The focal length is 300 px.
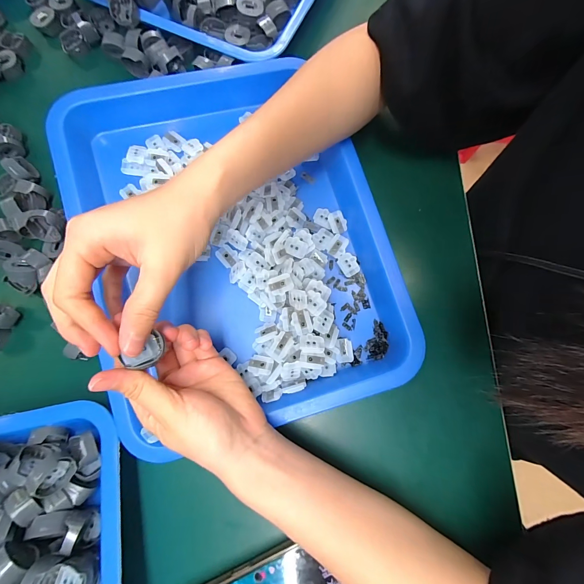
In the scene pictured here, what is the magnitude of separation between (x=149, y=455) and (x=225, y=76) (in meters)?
0.35

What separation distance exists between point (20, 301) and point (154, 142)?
0.677ft

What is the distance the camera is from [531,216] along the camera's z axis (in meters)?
0.22

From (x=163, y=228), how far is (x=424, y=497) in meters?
0.29

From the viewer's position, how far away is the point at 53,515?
224 mm

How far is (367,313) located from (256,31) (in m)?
0.32

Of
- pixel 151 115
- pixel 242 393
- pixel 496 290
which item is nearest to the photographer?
pixel 242 393

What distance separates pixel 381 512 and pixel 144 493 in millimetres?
211

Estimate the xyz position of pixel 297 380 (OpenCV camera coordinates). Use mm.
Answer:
(4, 78, 266)

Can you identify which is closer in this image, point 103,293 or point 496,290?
point 103,293

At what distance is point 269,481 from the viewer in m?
0.20

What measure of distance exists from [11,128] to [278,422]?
1.309 feet

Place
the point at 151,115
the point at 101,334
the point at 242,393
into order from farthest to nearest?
the point at 151,115 → the point at 242,393 → the point at 101,334

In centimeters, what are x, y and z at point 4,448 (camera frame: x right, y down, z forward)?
(-24.8, 13.5, 25.9)

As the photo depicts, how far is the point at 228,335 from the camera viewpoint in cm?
28.3

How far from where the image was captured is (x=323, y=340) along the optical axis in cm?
26.2

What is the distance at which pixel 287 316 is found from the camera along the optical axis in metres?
0.26

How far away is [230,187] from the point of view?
204mm

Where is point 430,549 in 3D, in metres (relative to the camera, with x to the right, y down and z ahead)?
(0.095, 0.177, 0.207)

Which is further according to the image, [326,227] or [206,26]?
[206,26]

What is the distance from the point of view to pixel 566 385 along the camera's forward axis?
0.17m

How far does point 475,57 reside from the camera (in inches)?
7.75

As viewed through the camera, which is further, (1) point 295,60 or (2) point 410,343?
(1) point 295,60
